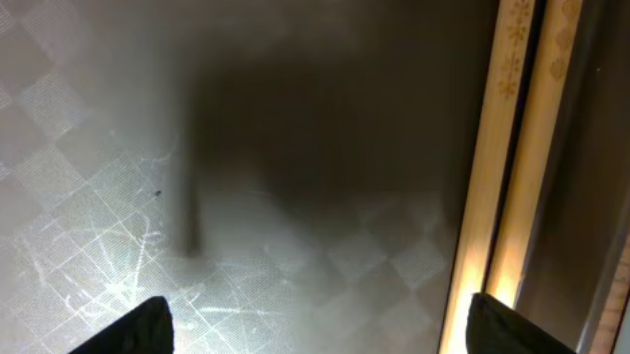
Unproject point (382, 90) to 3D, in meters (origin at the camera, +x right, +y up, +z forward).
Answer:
(0.017, 0.022, 0.112)

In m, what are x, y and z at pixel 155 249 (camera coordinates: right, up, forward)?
(-0.042, -0.019, 0.113)

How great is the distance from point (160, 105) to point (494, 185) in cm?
8.7

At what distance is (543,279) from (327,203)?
0.222ft

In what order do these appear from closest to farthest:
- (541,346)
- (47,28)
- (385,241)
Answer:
(541,346) → (47,28) → (385,241)

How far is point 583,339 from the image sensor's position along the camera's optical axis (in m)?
0.13

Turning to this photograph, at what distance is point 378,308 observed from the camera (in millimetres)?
124

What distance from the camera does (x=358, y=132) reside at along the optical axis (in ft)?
0.37

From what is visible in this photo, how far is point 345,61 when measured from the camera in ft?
0.36

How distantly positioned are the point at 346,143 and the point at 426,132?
21 millimetres

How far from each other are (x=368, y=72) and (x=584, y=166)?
66mm

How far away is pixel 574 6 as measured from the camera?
0.11 meters

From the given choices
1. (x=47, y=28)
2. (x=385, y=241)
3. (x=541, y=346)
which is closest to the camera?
(x=541, y=346)

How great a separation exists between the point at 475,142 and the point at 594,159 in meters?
0.03

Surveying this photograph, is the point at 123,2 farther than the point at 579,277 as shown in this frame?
No

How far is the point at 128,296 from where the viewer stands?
0.12 metres

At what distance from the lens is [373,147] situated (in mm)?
115

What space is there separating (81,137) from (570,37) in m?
0.12

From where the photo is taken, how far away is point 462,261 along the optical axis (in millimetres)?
121

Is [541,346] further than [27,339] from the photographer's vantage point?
No

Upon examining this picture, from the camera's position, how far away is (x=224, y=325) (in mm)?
120

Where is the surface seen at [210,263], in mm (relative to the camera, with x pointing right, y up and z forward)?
(-28, -23, 116)
